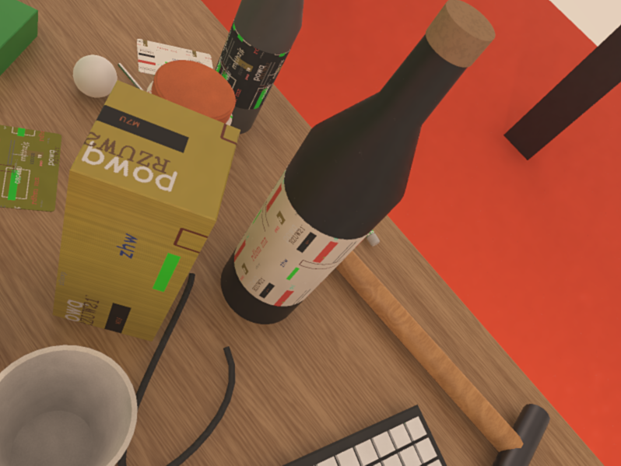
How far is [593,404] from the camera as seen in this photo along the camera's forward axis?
191.1 centimetres

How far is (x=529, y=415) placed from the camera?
0.509m

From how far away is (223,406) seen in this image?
40.0 cm

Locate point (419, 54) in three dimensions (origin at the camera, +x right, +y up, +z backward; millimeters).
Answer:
(57, 93, -266)

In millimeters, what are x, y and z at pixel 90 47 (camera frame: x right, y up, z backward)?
(-234, 198, -546)

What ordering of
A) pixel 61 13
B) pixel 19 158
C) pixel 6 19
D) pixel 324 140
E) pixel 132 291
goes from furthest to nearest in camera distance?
pixel 61 13 > pixel 6 19 > pixel 19 158 > pixel 132 291 > pixel 324 140

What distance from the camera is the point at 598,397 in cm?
194.2

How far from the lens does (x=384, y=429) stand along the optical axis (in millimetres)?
440

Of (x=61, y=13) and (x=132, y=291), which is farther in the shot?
(x=61, y=13)

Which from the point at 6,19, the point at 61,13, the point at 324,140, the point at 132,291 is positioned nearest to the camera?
the point at 324,140

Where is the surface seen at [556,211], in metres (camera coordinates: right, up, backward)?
(1.202, 0.103, -2.511)

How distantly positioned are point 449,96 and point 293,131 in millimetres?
2252

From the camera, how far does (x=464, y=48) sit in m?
0.251

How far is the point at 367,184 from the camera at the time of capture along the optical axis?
1.018ft

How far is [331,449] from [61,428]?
200mm

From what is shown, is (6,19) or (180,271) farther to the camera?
(6,19)

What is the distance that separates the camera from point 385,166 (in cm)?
30.5

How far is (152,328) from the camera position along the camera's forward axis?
38.8 cm

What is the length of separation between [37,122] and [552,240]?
2.339 metres

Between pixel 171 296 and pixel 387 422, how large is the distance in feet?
0.736

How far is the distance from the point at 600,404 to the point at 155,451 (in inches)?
79.75

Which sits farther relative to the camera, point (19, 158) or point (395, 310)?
point (395, 310)

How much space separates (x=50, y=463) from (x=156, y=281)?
138 mm
